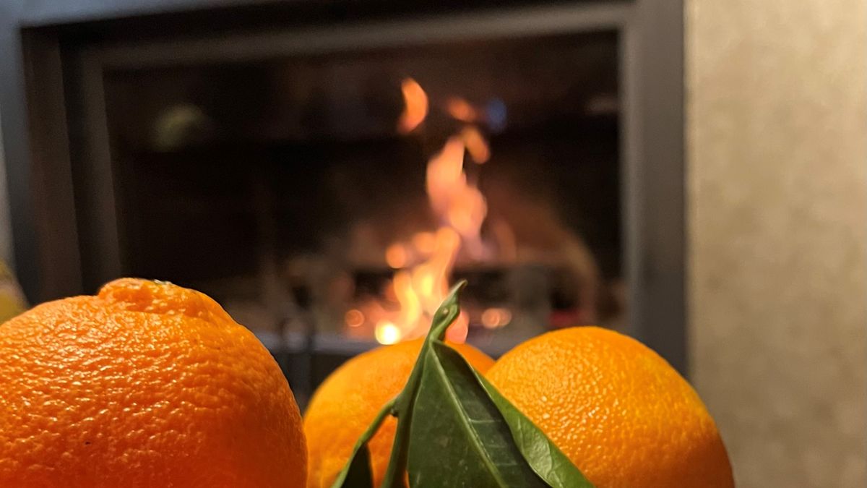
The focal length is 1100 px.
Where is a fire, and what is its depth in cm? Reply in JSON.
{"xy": [450, 234], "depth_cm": 139.2}
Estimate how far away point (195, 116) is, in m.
1.37
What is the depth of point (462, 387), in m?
0.58
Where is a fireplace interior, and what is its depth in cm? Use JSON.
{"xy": [378, 188], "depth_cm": 143.3}
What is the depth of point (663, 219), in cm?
108.6
